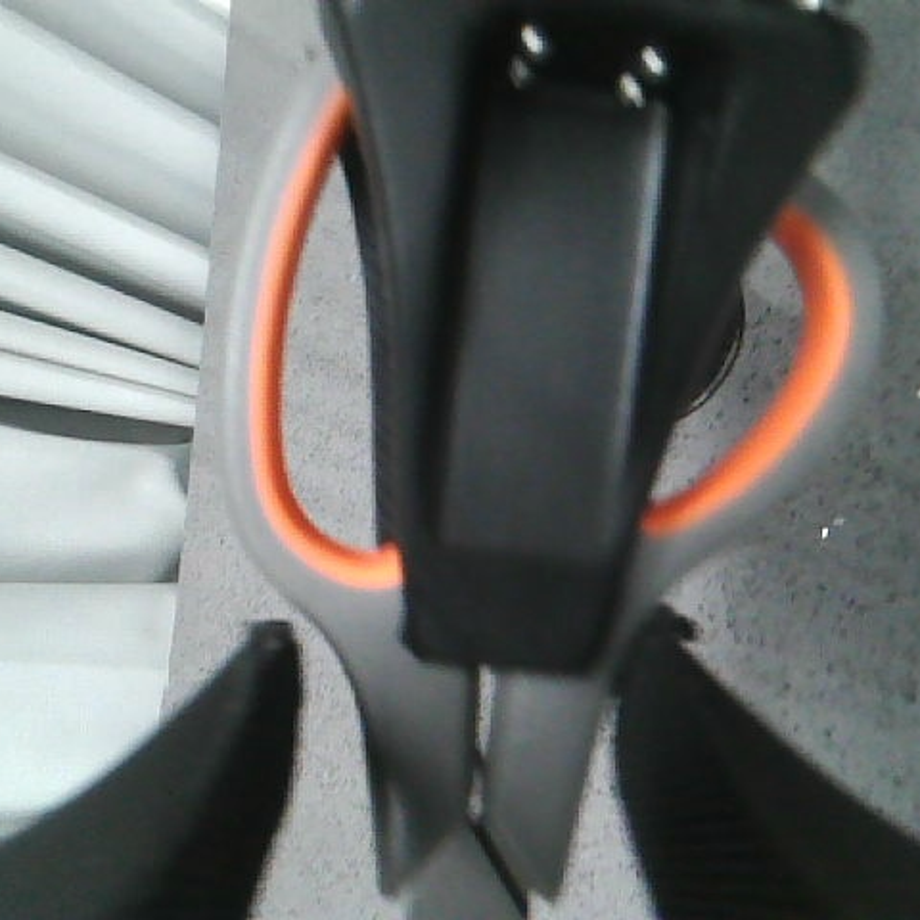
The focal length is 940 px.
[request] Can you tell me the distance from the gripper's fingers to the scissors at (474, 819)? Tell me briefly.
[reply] The gap between the jaw tips and the scissors at (474, 819) is about 1.9 centimetres.
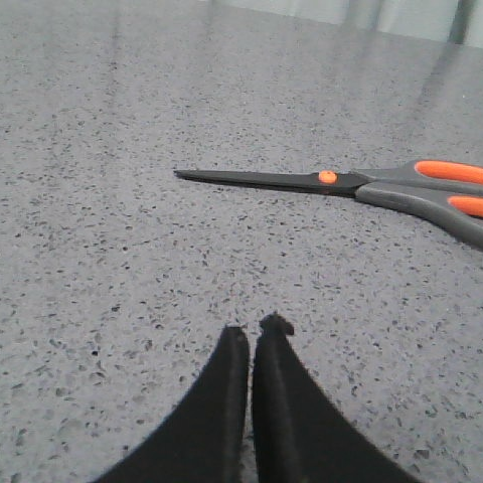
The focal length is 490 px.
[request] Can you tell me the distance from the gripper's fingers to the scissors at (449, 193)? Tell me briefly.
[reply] The gap between the jaw tips and the scissors at (449, 193) is about 19.1 centimetres.
